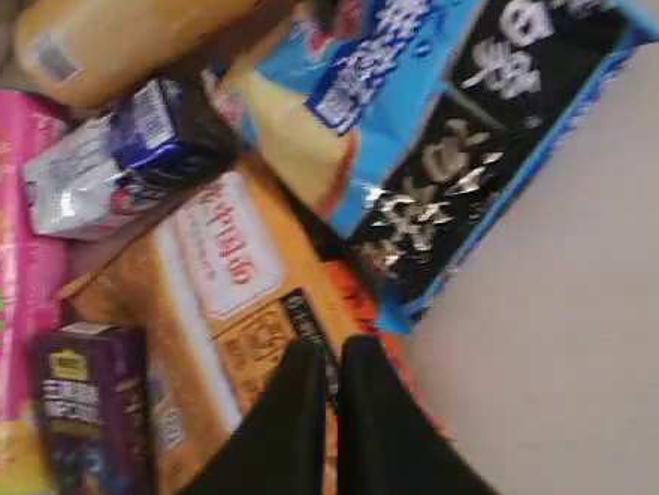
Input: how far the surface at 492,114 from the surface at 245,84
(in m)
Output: 0.114 m.
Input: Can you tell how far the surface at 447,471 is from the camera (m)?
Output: 0.081 m.
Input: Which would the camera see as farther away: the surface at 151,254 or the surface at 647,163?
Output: The surface at 151,254.
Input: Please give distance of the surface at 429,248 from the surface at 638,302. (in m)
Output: 0.078 m.
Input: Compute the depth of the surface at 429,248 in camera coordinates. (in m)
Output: 0.286 m.
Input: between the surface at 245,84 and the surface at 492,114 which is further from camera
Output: The surface at 245,84.
